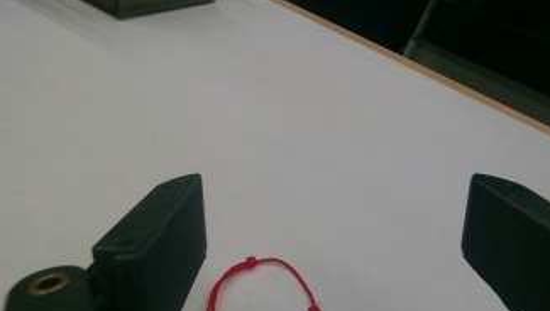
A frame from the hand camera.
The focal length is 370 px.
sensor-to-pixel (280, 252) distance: 170 millimeters
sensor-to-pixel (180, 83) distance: 267 millimeters
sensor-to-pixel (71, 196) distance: 168 millimeters
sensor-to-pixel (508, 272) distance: 78 millimeters
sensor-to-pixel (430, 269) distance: 184 millimeters
